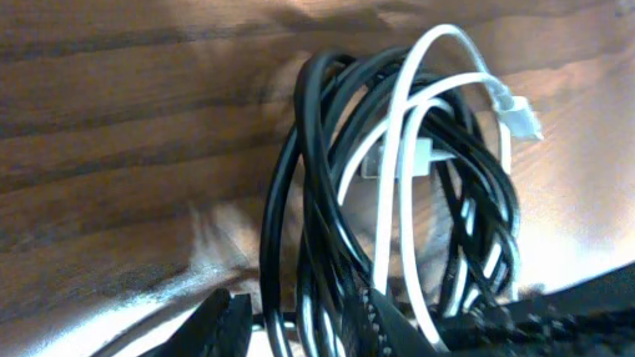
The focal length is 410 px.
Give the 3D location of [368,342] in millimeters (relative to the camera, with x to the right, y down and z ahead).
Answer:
(10, 33, 83)

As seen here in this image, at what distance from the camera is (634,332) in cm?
10.1

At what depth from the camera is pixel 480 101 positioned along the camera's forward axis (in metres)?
0.18

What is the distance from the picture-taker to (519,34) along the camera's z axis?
18.8 cm

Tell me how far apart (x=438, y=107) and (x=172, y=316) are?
0.10m

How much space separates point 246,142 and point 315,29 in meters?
0.04

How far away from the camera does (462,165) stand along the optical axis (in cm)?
15.0

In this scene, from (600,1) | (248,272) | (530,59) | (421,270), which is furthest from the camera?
(600,1)

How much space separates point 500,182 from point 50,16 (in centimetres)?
14.4

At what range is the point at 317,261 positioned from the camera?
4.13 inches

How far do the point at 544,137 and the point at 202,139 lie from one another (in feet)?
0.67

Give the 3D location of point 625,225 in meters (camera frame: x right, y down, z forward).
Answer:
(0.286, 0.043, 0.388)

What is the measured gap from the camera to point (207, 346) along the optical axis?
0.232 feet

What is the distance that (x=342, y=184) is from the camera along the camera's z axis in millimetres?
109

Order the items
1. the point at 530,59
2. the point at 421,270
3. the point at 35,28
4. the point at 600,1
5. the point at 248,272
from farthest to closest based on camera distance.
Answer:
the point at 600,1, the point at 530,59, the point at 421,270, the point at 248,272, the point at 35,28

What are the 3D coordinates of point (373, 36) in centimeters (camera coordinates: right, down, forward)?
(1.8, -4.5, 12.8)

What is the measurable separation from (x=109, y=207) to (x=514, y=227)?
0.14 meters

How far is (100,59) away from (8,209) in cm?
3.4

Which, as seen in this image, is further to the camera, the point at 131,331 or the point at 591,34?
the point at 591,34

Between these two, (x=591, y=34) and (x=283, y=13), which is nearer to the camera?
(x=283, y=13)

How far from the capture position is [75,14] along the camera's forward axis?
75mm

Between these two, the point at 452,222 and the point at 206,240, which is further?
the point at 452,222

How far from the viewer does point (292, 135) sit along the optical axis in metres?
0.10
